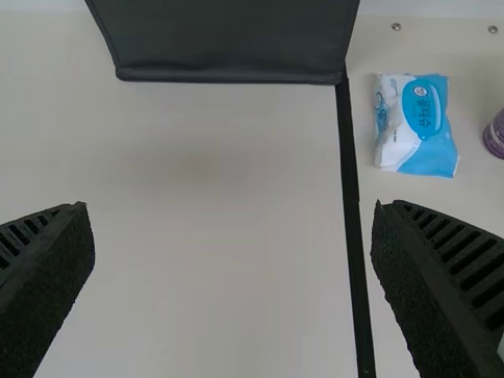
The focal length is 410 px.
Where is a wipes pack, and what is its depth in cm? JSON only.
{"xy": [414, 140], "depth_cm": 44.8}
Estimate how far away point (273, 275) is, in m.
0.436
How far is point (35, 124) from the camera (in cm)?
51.2
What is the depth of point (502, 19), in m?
0.602
